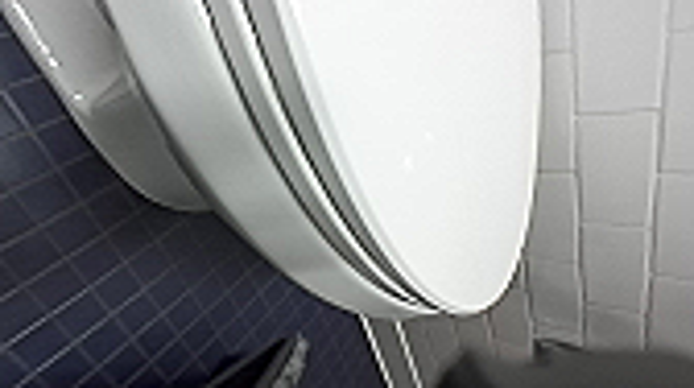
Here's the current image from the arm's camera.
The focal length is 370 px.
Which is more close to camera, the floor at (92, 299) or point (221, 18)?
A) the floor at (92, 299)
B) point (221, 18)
B

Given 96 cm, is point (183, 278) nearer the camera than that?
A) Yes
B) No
A

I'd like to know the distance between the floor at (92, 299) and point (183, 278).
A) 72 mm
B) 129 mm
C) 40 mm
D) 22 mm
B

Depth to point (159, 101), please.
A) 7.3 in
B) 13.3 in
A

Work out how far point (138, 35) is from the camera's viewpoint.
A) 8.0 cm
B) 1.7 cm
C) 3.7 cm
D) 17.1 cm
D

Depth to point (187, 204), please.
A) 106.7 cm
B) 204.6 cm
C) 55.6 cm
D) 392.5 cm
C

